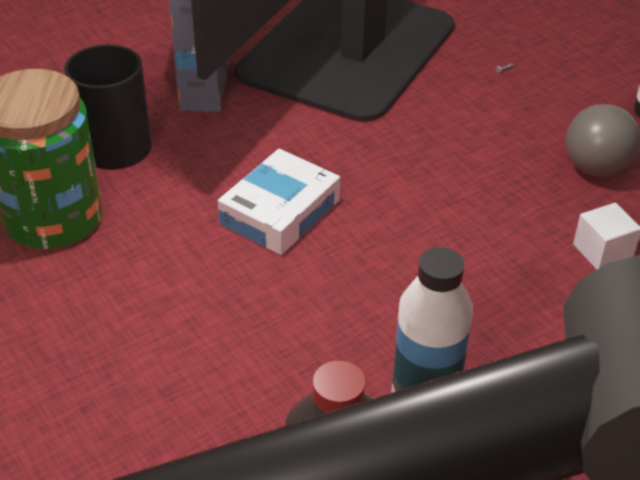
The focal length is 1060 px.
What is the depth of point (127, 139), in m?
0.97
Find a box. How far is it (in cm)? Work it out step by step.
Location: (279, 201)
Edge pixels: (242, 234), (315, 166)
Apparent size = √((315 − 242)² + (234 − 166)²) = 100 px
Physical size ≈ 9.2 cm
Depth = focal length × physical size / apparent size = 1060 × 9.2 / 100 = 97.5 cm
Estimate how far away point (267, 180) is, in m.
0.94
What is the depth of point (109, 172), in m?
0.98
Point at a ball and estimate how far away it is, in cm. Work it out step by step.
Location: (603, 140)
Edge pixels: (602, 104), (602, 176)
Apparent size = 176 − 104 = 72 px
Physical size ≈ 6.5 cm
Depth = focal length × physical size / apparent size = 1060 × 6.5 / 72 = 95.7 cm
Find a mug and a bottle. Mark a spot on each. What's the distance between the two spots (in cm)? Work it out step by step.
Mug: at (113, 103), depth ≈ 93.9 cm
Bottle: at (433, 321), depth ≈ 71.2 cm
Gap in the image plane ≈ 31.2 cm
Depth gap = 93.9 − 71.2 = 22.7 cm
Total distance = √(gap in the image plane² + depth gap²) = √(31.2² + 22.7²) = 38.6 cm
